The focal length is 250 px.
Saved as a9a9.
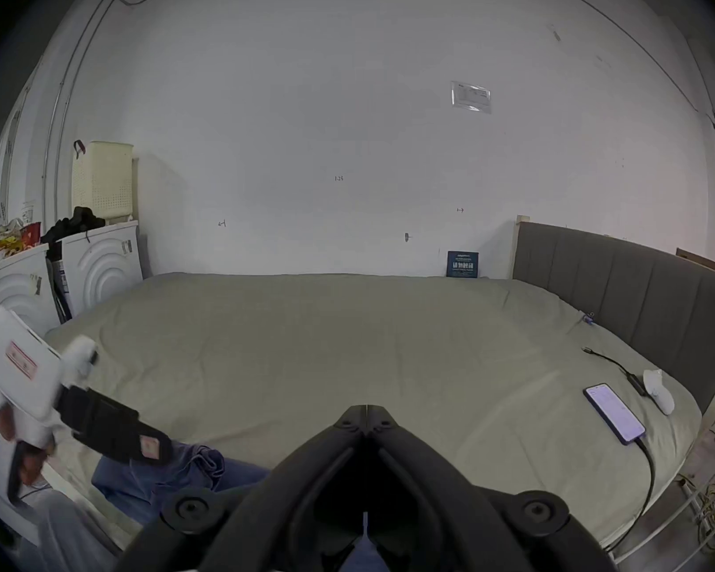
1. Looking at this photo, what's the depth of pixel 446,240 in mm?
1222 mm
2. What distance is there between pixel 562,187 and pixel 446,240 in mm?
847 mm
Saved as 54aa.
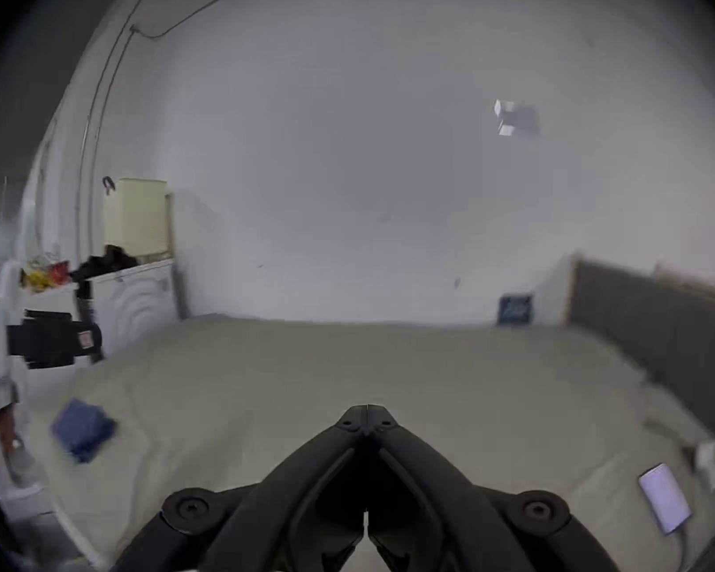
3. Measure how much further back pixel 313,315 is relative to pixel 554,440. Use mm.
855 mm
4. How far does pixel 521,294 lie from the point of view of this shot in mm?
1048 mm
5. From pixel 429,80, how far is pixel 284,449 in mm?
1567 mm
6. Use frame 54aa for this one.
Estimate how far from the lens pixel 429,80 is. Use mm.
967 mm
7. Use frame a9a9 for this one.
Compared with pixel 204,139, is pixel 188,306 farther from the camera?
no
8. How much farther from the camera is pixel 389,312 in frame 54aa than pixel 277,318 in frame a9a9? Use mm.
469 mm
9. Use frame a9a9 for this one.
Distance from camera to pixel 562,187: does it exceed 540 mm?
yes
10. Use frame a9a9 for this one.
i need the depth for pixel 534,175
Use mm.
1089 mm
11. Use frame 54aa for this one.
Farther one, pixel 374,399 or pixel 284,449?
pixel 374,399
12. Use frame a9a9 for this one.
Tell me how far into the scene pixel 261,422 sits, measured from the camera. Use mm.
333 mm
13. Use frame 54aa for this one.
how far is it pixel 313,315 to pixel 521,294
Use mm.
1032 mm
